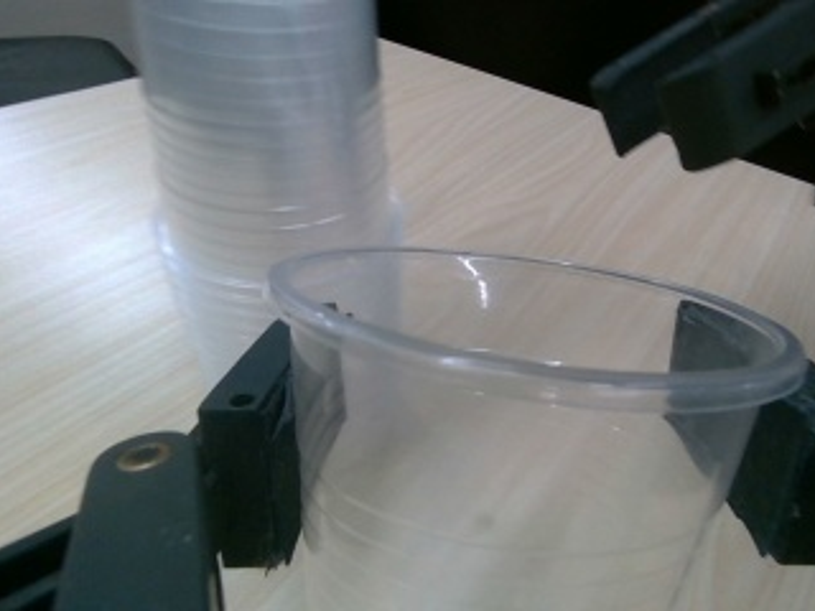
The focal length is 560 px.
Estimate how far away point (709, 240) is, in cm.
35.5
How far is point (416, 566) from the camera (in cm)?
6.6
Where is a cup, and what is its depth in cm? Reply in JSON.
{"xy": [531, 393], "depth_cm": 5.6}
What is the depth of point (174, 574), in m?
0.049
